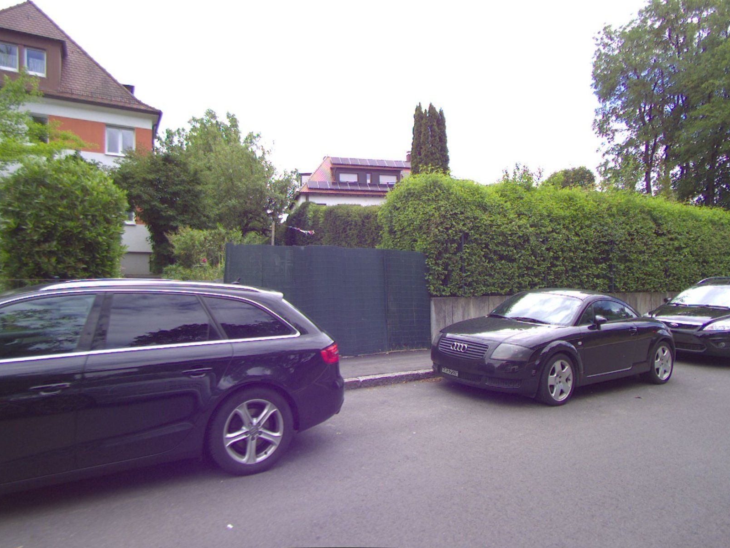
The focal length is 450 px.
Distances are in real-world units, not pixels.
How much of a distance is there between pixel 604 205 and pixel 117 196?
459 inches

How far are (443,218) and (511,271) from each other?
2.04 m

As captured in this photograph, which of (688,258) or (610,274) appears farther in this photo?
(688,258)

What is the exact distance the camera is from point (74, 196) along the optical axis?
631 centimetres

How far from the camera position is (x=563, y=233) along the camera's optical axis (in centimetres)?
1126

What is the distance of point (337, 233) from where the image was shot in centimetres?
1393

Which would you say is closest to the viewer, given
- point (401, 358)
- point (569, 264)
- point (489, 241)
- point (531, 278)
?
point (401, 358)

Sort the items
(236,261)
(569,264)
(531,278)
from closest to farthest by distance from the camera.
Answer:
1. (236,261)
2. (531,278)
3. (569,264)

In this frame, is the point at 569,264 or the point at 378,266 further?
the point at 569,264

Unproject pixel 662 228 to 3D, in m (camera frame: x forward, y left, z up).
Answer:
(13.14, -8.41, 1.25)

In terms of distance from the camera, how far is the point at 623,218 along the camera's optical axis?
12.4 meters

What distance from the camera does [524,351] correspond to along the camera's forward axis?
208 inches

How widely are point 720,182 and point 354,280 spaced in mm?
26482

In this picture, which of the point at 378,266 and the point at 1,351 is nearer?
the point at 1,351

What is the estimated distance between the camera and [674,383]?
21.2ft

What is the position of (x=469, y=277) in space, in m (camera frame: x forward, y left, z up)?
(9.49, -2.17, -0.08)

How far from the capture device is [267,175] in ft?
65.1

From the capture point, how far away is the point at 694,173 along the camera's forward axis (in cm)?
2431

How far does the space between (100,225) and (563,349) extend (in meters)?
6.65

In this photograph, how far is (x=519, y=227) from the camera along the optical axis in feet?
33.4

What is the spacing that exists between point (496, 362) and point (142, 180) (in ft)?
42.9

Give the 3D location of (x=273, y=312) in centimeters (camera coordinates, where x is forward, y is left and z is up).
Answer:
(360, 74, -30)

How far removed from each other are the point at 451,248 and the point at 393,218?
4.57 feet
